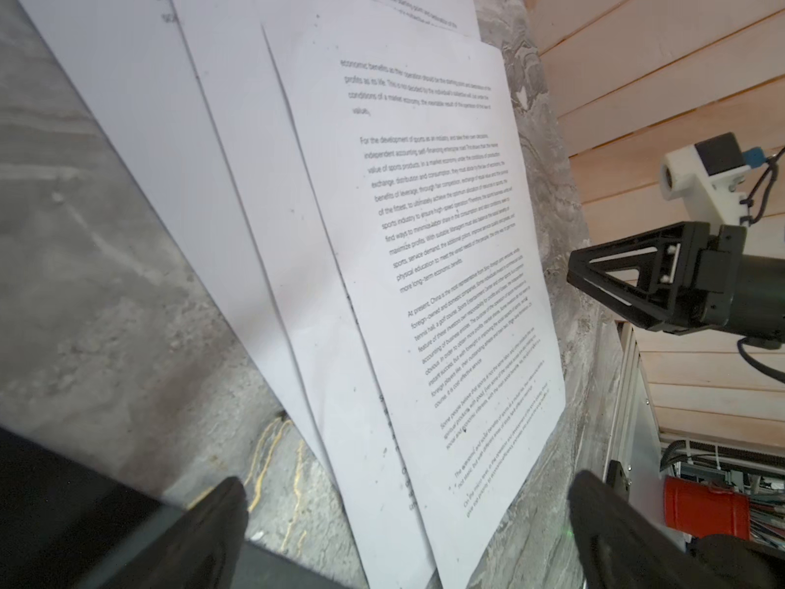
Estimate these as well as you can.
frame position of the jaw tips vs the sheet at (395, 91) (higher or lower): lower
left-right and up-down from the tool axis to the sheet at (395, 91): 4 mm left and 104 mm up
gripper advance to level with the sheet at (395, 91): 148 mm
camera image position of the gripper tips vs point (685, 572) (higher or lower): higher
